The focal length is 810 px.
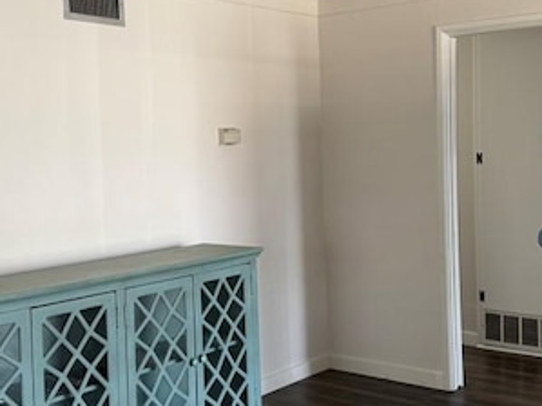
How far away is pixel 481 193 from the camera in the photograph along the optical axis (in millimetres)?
5810

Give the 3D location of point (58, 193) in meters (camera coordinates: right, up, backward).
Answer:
(-0.96, 0.05, -3.65)

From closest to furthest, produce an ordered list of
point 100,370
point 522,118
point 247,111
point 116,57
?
1. point 100,370
2. point 116,57
3. point 247,111
4. point 522,118

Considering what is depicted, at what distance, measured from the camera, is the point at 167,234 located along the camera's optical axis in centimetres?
422

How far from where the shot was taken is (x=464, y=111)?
5.84 meters

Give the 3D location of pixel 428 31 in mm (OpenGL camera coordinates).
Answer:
(908, 989, -4679)

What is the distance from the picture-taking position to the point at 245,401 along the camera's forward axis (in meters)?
3.93

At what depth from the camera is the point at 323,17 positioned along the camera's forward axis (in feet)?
16.7

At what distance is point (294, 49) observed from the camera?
197 inches

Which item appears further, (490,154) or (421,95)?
(490,154)

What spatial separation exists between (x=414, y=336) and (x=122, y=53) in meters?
2.41

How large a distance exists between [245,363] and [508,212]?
8.50 feet

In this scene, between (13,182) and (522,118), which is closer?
(13,182)

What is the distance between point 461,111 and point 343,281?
5.28 feet

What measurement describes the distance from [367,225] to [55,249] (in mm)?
2119

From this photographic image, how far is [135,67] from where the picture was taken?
3.99 meters

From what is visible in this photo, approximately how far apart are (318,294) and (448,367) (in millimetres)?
931

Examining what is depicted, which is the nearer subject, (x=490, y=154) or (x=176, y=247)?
(x=176, y=247)

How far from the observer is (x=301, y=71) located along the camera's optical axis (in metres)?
5.05

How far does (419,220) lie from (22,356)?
2626 mm

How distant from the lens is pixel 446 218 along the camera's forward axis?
4737 millimetres

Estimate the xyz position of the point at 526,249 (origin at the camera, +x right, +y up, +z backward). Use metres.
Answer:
(1.75, -0.31, -5.62)

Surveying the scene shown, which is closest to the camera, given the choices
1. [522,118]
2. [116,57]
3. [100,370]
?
[100,370]
